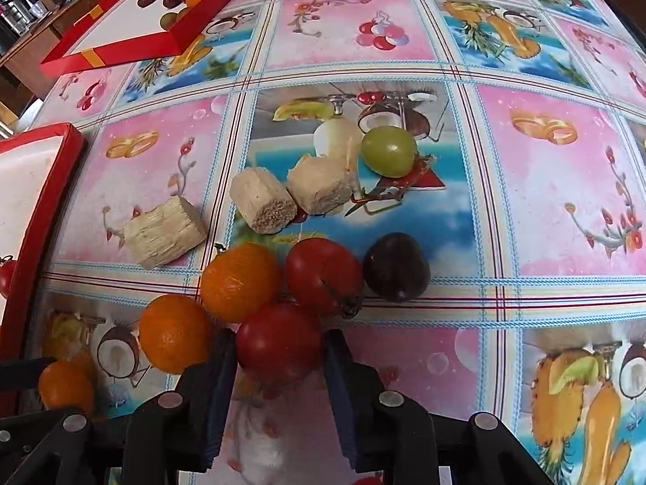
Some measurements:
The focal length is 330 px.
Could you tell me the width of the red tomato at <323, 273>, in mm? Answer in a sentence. In reality, the red tomato at <323, 273> is 30 mm wide.
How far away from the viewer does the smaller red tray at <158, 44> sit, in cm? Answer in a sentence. Measured from the camera, the smaller red tray at <158, 44> is 24.5 cm away.
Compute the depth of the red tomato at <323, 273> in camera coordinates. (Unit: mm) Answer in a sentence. From the lens, the red tomato at <323, 273> is about 117 mm away.
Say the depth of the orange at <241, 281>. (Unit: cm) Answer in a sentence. The depth of the orange at <241, 281> is 12.4 cm.
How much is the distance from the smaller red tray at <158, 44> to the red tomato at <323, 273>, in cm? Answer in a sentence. The straight-line distance between the smaller red tray at <158, 44> and the red tomato at <323, 273> is 27.2 cm.
